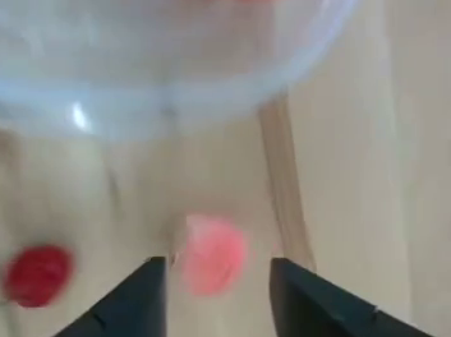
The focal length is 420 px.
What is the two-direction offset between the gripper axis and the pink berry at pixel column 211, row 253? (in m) Left by 0.002 m / down by 0.025 m.
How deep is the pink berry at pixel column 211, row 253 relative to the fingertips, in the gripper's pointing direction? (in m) 0.063 m.
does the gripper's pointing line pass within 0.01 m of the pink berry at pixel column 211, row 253 No.
